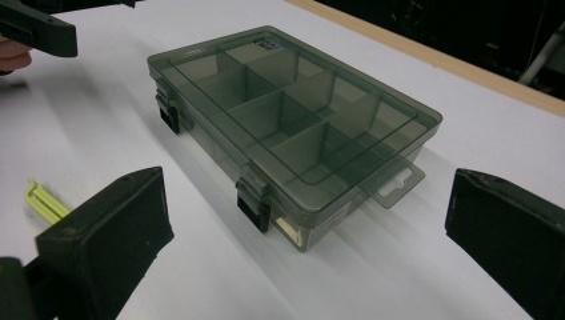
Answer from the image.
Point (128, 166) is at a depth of 21.5 cm.
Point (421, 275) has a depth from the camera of 16.8 cm.
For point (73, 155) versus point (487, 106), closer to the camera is point (73, 155).
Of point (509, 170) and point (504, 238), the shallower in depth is point (504, 238).
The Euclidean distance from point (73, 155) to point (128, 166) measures 4.6 cm.
